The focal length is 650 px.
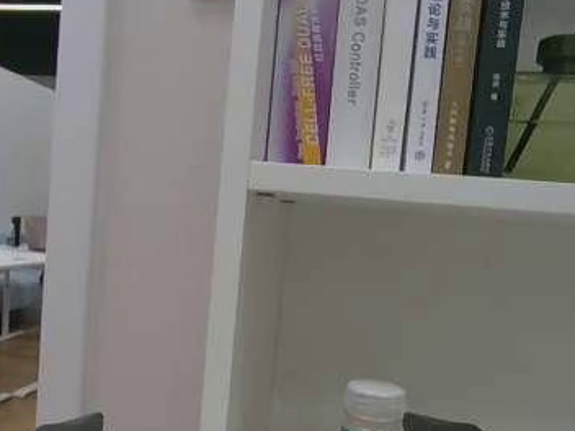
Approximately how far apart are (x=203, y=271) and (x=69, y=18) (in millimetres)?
299

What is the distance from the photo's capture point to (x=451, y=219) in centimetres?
62.6

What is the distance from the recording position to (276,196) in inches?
19.78

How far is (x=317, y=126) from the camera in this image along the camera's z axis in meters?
0.463

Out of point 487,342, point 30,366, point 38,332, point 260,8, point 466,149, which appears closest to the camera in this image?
point 260,8

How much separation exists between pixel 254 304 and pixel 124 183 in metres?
0.262

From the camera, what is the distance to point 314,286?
2.092ft

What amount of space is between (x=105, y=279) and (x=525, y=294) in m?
0.420

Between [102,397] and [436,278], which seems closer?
[436,278]

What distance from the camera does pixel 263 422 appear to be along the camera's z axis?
0.598m

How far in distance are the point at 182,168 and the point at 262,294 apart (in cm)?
20.8

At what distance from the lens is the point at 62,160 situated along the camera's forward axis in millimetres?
671

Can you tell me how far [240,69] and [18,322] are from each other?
468.1 centimetres

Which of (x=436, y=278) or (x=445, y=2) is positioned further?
(x=436, y=278)

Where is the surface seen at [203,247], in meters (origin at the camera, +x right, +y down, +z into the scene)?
(-0.088, 0.033, 0.664)

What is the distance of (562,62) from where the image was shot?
50.2cm

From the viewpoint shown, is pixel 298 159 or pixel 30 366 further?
pixel 30 366

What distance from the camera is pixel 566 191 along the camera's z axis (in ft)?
1.273

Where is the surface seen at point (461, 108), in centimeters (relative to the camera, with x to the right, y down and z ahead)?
(11.3, -6.9, 44.5)

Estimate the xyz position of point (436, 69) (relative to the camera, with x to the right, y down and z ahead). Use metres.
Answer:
(0.097, -0.095, 0.448)

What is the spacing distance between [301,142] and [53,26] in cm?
624.5

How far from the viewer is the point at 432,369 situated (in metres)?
0.626

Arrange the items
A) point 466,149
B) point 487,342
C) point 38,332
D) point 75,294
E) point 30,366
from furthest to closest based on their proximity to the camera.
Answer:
point 38,332, point 30,366, point 75,294, point 487,342, point 466,149
